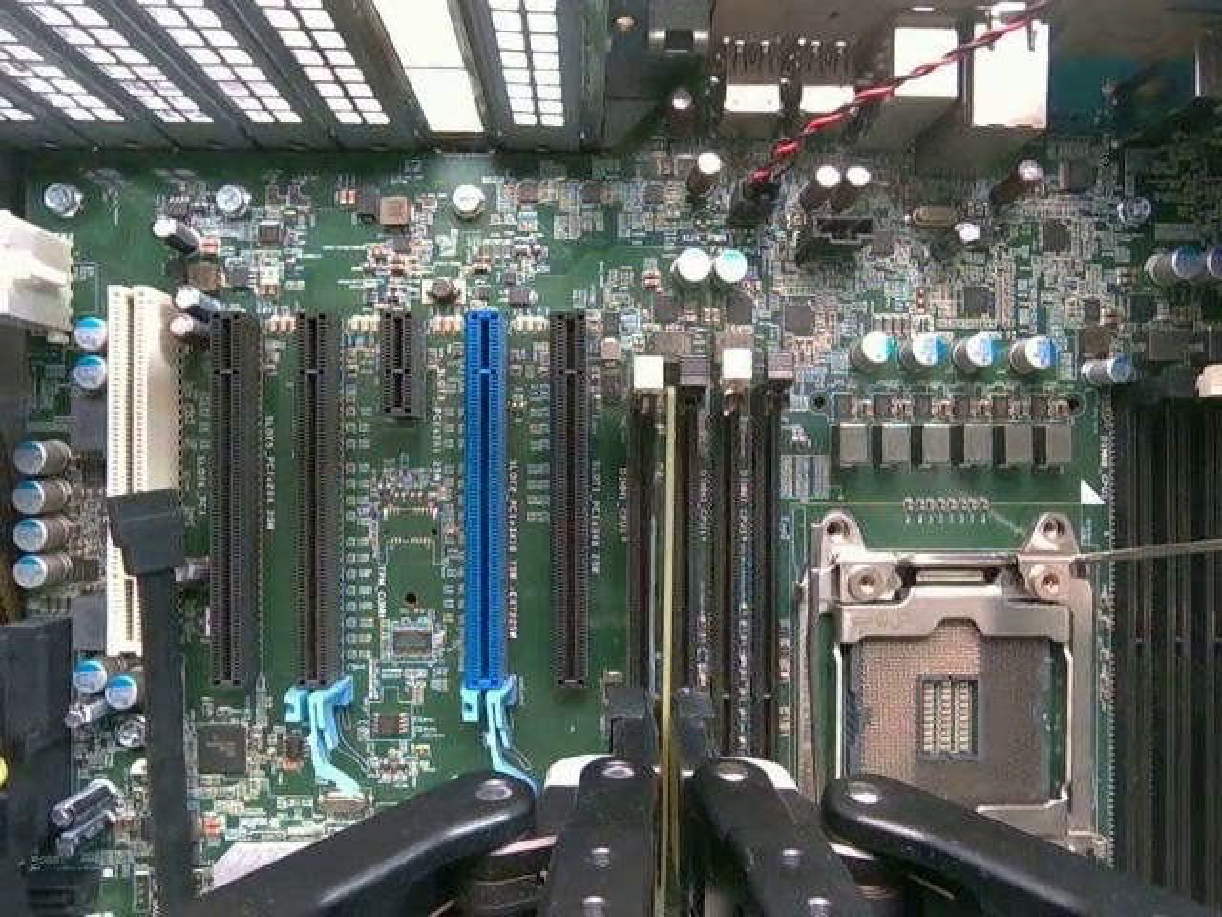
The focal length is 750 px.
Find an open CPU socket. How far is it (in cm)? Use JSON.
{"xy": [951, 690], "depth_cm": 19.0}
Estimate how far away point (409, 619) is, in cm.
18.9
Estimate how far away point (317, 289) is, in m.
0.189
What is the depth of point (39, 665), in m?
0.174
